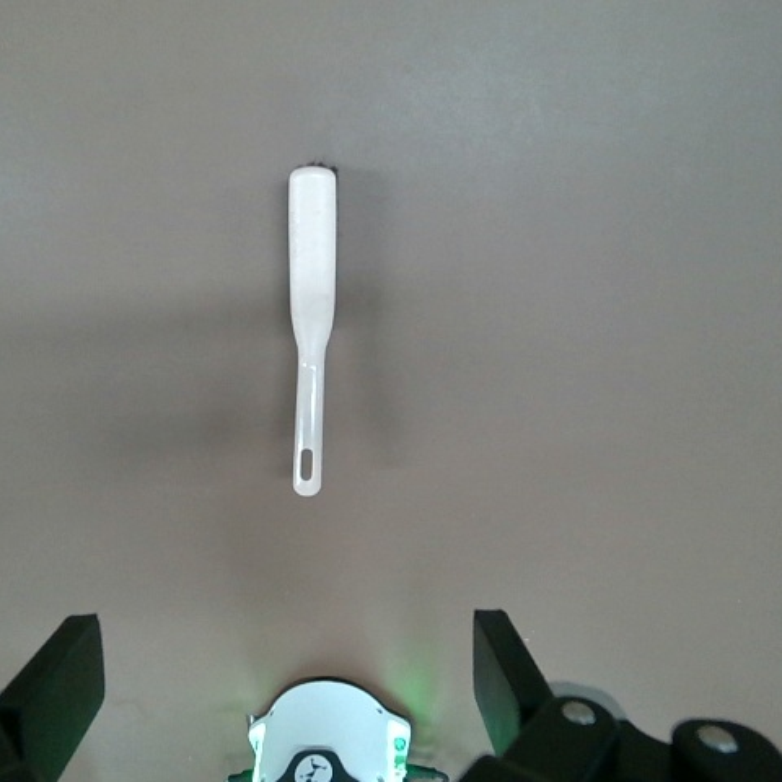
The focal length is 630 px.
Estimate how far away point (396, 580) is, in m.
0.673
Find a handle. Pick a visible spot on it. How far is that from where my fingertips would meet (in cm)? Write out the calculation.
Where the fingertips would meet: pixel (288, 623), depth: about 16.4 cm
Handle: pixel (310, 370), depth: about 56.7 cm
Ahead = object depth - fingertip depth = 56.7 - 16.4 = 40.3 cm
Right of the fingertips: about -0.7 cm
Down from the fingertips: about -8.0 cm
Distance = sqrt(ahead^2 + right^2 + down^2) = sqrt(40.3^2 + (-0.7)^2 + (-8.0)^2) = 41.1 cm
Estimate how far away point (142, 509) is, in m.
0.671
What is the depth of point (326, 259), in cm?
53.2
